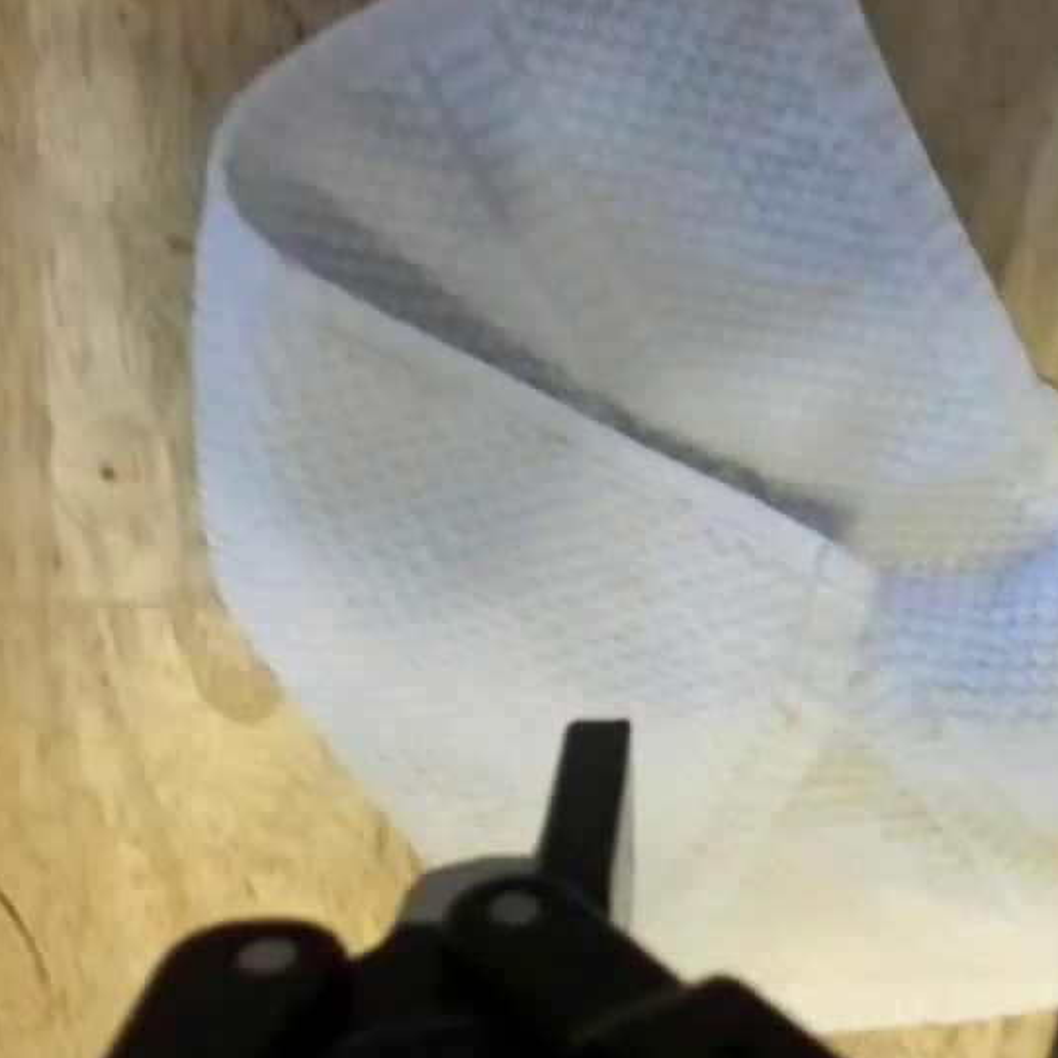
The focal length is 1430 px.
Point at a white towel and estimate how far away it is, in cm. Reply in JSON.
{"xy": [554, 534], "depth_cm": 26.8}
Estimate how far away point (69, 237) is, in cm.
25.8
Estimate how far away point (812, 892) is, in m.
0.312
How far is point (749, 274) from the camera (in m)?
0.272
